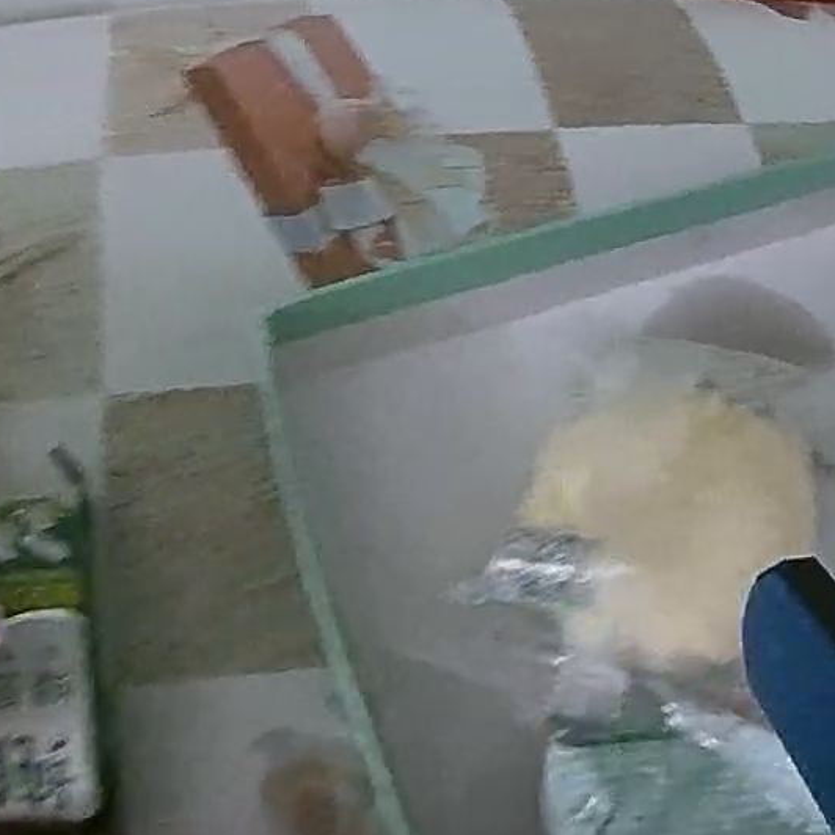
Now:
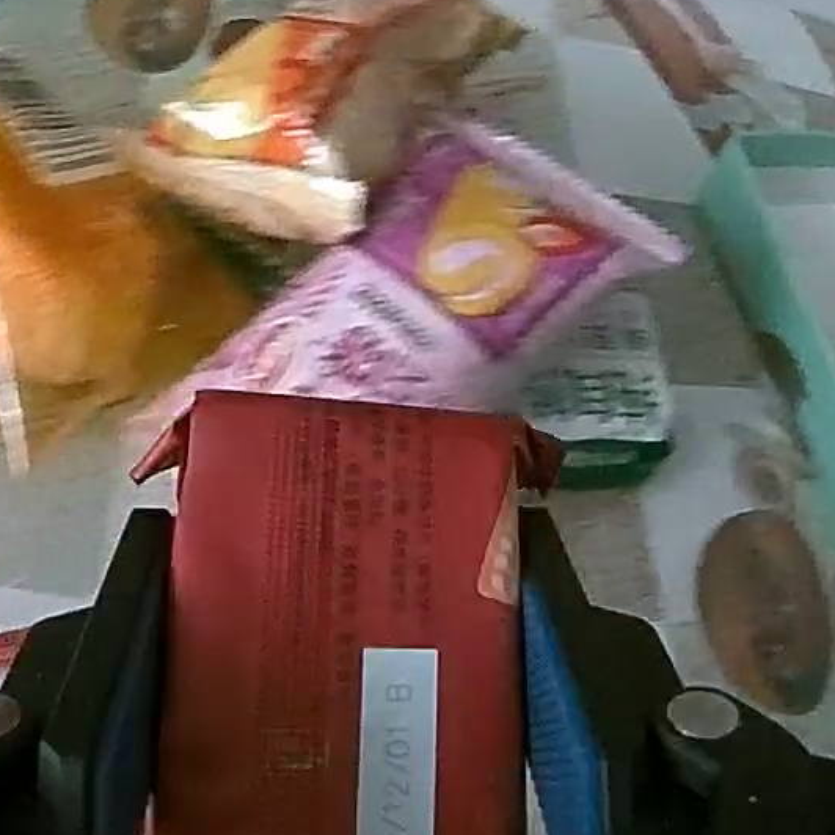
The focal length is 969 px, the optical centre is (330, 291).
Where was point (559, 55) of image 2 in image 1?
[103, 191]
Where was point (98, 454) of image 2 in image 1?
out of view
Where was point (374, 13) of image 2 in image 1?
out of view
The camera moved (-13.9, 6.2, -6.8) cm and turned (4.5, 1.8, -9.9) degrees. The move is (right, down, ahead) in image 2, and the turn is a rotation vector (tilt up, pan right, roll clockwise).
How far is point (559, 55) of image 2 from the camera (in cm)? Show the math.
Same point in image 1: (103, 191)
Lens distortion: too large to triangulate
Depth ≈ 31.2 cm
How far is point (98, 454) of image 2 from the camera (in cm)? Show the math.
Same point in image 1: out of view, so can't triangulate
Depth ≈ 20.3 cm
